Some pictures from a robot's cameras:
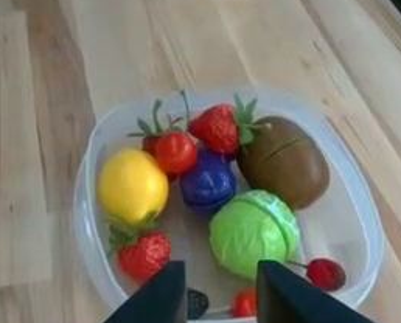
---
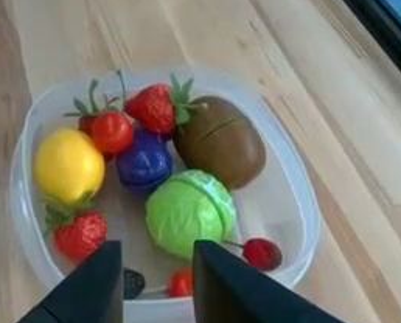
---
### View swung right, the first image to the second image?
yes

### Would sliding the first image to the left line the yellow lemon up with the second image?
yes

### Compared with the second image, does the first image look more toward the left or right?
left

